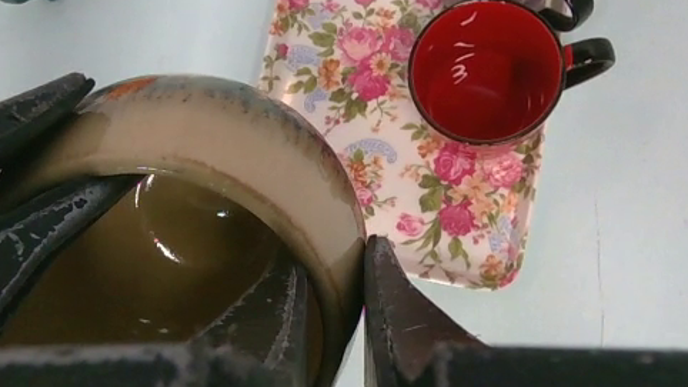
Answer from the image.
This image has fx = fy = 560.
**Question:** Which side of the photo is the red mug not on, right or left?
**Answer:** left

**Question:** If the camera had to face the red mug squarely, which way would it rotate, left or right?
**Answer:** right

